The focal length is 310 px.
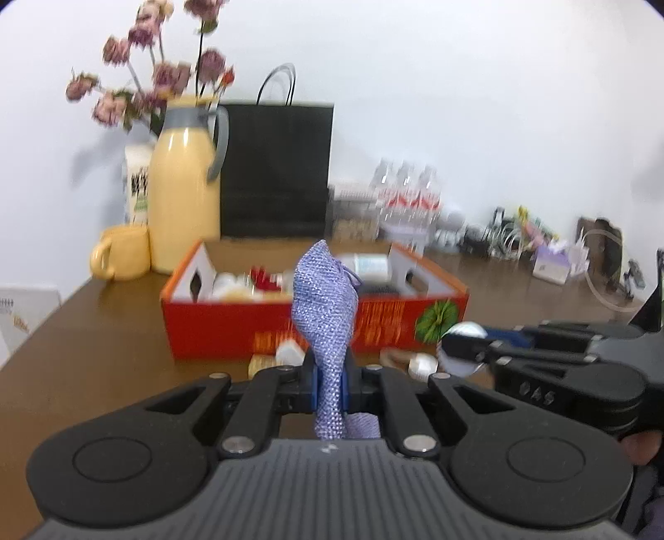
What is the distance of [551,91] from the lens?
0.751 m

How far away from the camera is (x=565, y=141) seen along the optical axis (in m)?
0.832

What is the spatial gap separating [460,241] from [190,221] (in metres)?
0.715

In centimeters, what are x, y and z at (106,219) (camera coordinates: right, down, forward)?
(-60.4, -15.8, 66.8)

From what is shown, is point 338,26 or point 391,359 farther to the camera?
point 338,26

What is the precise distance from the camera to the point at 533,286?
60.9 centimetres

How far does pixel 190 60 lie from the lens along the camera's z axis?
572 millimetres

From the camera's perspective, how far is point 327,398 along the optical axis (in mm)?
116

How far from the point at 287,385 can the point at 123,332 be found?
0.324 metres

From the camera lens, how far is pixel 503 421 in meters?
0.061

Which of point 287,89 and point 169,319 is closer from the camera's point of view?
point 169,319

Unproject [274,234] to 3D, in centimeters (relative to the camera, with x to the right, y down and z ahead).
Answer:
(-12.3, -9.4, 66.4)

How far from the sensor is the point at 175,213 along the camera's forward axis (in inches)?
18.57

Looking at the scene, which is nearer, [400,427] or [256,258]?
[400,427]

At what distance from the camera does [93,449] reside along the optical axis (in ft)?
0.146

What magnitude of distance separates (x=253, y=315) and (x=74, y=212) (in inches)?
30.38

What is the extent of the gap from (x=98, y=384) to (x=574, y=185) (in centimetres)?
144.8
